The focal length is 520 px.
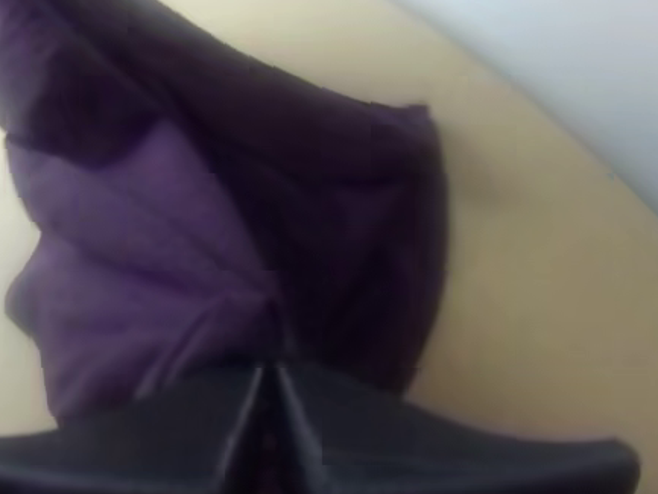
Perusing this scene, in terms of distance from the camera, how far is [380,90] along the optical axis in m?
0.469

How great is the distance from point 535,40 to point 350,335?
437 millimetres

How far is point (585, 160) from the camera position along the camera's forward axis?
46.9 centimetres

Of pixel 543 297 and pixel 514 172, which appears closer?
pixel 543 297

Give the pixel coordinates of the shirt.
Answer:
(154, 231)

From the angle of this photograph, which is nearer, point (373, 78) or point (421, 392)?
point (421, 392)

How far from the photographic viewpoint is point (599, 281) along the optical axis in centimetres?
40.0

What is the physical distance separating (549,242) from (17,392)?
1.376 ft

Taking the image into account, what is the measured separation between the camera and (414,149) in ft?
1.319

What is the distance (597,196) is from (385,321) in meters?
0.265

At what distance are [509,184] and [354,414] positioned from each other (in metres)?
0.410

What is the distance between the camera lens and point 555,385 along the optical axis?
0.351 metres

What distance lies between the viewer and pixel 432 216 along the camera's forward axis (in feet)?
1.266

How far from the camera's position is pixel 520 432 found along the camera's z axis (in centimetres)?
33.1

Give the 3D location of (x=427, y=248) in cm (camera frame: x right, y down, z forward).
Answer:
(7.1, 0.1, 37.0)

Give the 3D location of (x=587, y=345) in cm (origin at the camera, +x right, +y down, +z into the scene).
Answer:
(20.4, 7.8, 37.1)

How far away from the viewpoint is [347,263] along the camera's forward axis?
34.0 centimetres
